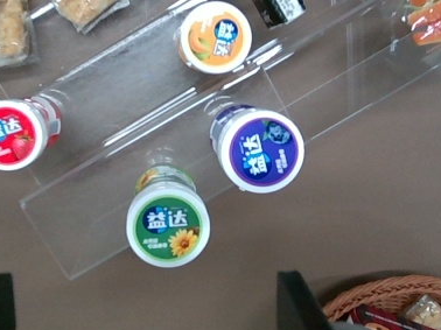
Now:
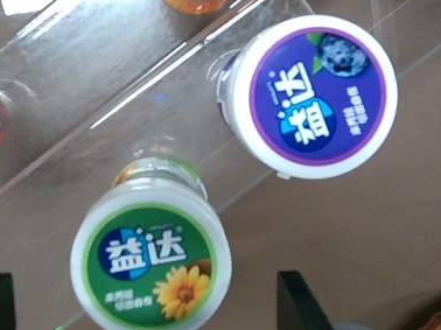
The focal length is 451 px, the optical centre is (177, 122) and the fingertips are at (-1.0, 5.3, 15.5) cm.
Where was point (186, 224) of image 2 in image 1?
[189, 208]
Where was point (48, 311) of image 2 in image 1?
[85, 254]
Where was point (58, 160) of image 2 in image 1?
[107, 161]
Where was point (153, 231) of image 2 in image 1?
[172, 210]
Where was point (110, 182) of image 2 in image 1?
[138, 177]
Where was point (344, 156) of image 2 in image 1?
[273, 183]
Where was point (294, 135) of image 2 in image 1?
[249, 170]
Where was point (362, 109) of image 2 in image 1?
[285, 160]
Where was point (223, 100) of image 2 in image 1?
[214, 139]
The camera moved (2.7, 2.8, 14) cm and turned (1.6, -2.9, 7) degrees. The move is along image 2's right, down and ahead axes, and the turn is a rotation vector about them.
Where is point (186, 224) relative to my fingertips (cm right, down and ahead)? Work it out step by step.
Same point in image 1: (189, 208)
Lens distortion: small
Corrected for the turn = (189, 208) rotated by (-1.6, 2.9, -7) degrees = (223, 218)
Parallax in x = 223 − 186 = 37 px
Pixels from centre = 223 − 177 = 46 px
Depth = (focal length × move right − pixels from centre × move ahead) / parallax = (451 × 2.7 − 46 × 14) / 37 = (1217.7 − 644) / 37 = 573.7 / 37 = 15.5 cm
Right of the camera = (x − centre x) × depth / focal length = (186 − 177) × 15.5 / 451 = 0.3 cm
Down from the camera = (y − centre y) × depth / focal length = (224 − 122) × 15.5 / 451 = 3.5 cm
From the fingertips = (right, down, depth) − fingertips = (0.3, 3.5, 15.5) − (-1.0, 5.3, 15.5) = (1.3, -1.8, 0.0) cm
If I closed now, would that point be between the fingertips? maybe
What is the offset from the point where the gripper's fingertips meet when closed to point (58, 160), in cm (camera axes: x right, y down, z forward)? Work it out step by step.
Same point in image 1: (107, 161)
Lens distortion: small
Corrected for the turn = (107, 161) rotated by (-1.6, 2.9, -7) degrees = (136, 180)
Parallax in x = 136 − 58 = 78 px
Pixels from centre = 136 − 177 = -41 px
Depth = (focal length × move right − pixels from centre × move ahead) / parallax = (451 × 2.7 − (-41) × 14) / 78 = (1217.7 − (-574)) / 78 = 1791.7 / 78 = 23.0 cm
Right of the camera = (x − centre x) × depth / focal length = (58 − 177) × 23.0 / 451 = -6.1 cm
Down from the camera = (y − centre y) × depth / focal length = (160 − 122) × 23.0 / 451 = 1.9 cm
From the fingertips = (right, down, depth) − fingertips = (-6.1, 1.9, 23.0) − (-1.0, 5.3, 15.5) = (-5.1, -3.4, 7.5) cm
If I closed now, would that point be between the fingertips? no
